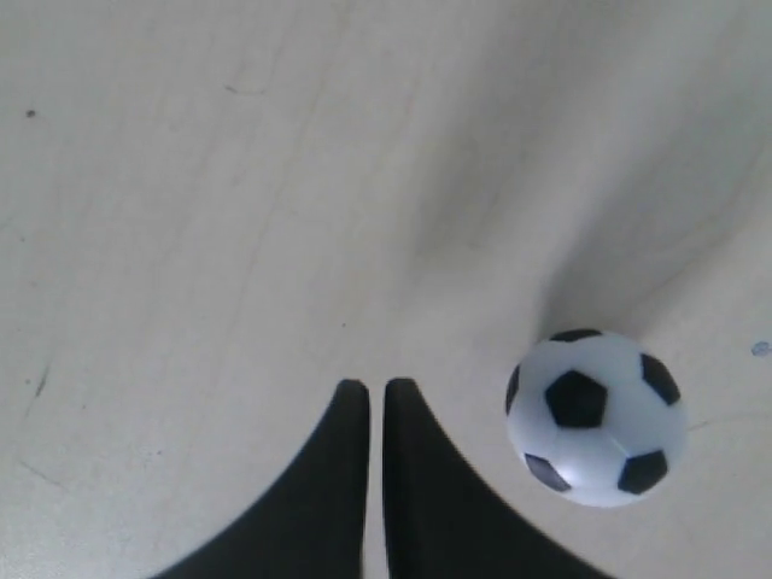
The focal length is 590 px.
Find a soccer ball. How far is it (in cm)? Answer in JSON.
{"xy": [594, 415], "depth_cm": 11.1}
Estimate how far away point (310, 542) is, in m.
0.065
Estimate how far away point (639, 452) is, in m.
0.110
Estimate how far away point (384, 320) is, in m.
0.131
